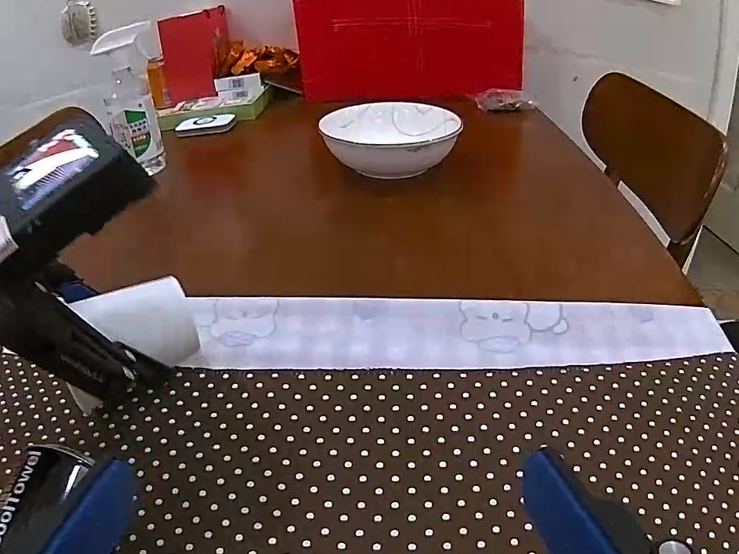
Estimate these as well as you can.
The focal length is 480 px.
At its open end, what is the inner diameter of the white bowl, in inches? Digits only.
6
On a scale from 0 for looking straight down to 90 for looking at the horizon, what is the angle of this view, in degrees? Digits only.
55
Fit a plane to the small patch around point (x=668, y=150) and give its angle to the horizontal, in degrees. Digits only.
72
